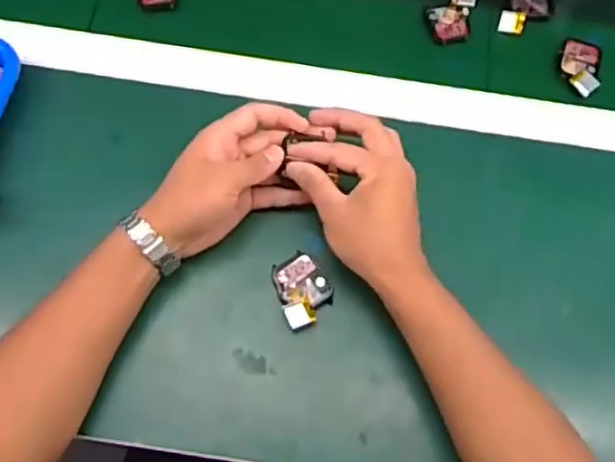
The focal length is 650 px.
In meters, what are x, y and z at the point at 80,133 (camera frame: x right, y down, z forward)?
(-0.196, -0.085, 0.562)

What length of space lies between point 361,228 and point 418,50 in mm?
236

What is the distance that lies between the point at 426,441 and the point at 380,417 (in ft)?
0.12

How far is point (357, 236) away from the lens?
1.462 feet

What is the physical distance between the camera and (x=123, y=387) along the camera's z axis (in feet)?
1.55

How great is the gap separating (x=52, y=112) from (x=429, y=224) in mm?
334

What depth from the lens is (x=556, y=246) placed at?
54.0 cm

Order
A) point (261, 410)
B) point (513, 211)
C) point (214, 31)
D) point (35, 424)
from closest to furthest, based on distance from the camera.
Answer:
point (35, 424), point (261, 410), point (513, 211), point (214, 31)

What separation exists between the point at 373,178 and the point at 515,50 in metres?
0.24

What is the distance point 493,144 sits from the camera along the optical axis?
54.5cm

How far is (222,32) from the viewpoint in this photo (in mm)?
612

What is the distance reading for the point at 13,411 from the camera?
1.402 ft

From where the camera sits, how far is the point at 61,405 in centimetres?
44.8

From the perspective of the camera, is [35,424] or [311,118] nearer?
[35,424]

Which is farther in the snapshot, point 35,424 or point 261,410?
point 261,410

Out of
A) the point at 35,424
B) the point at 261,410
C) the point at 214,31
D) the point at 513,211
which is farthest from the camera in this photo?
the point at 214,31

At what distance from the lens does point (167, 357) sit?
48.4 centimetres

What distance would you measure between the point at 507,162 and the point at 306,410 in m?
0.26

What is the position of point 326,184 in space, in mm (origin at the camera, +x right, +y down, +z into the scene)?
(14, -34, 471)

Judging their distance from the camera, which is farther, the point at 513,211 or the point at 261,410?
the point at 513,211

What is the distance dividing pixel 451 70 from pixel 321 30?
5.03 inches

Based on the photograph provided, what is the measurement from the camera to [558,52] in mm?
592

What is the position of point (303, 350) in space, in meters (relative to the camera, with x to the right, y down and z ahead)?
(-0.003, 0.091, 0.495)
